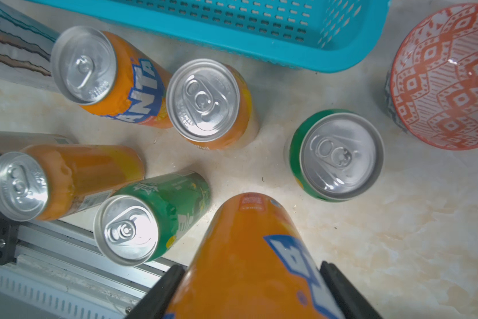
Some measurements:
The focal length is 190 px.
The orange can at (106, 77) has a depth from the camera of 14 centimetres.
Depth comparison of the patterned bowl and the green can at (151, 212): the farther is the patterned bowl.
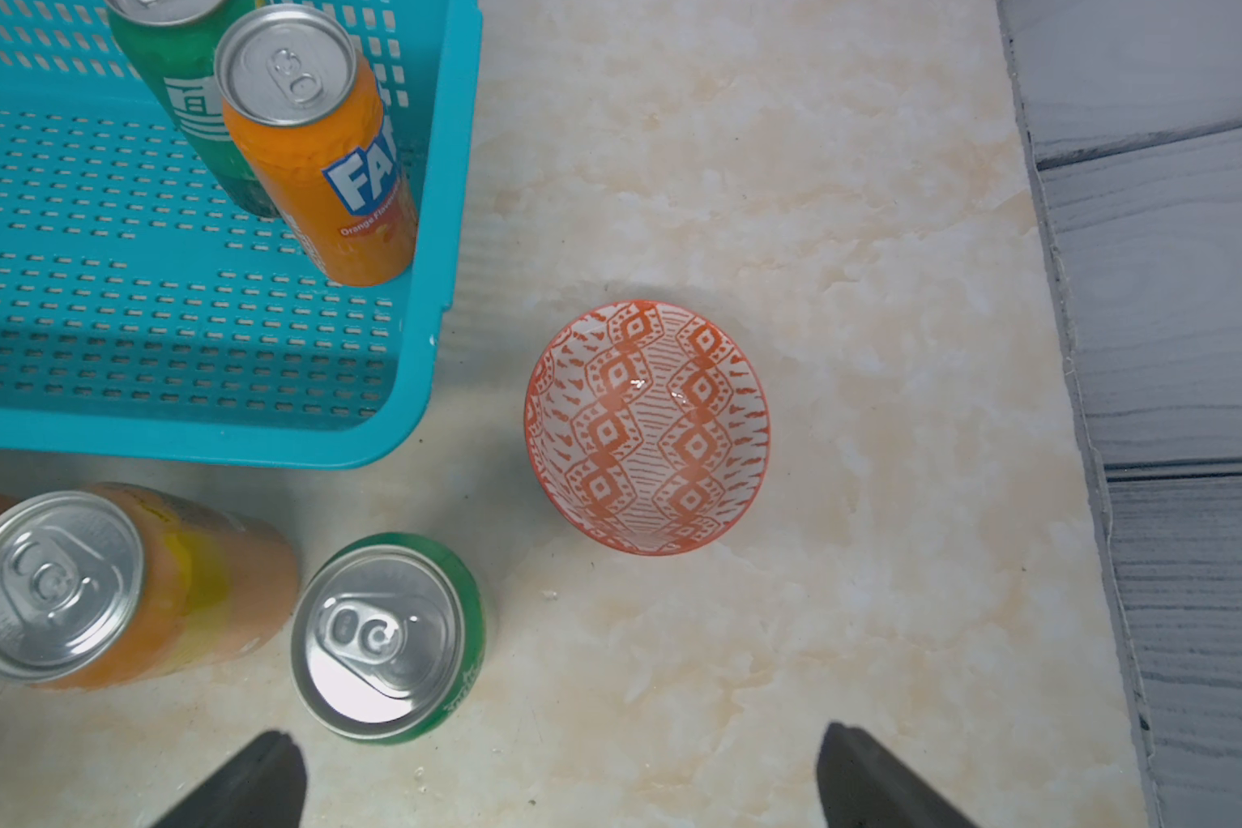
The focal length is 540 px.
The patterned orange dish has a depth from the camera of 30 centimetres.
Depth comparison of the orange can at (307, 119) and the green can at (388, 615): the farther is the orange can.
